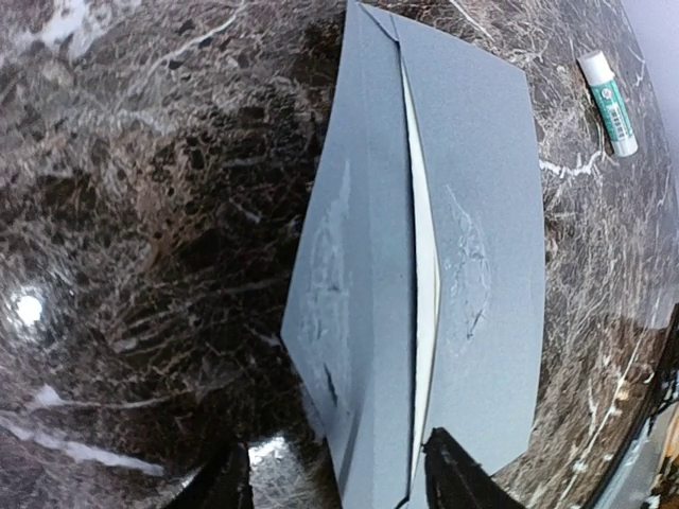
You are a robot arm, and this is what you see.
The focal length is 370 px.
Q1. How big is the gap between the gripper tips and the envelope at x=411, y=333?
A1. 52 mm

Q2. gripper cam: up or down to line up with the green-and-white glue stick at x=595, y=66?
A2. up

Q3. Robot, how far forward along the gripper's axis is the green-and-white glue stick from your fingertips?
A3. 183 mm

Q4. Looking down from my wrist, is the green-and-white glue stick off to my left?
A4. no

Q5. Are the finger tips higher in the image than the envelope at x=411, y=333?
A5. no

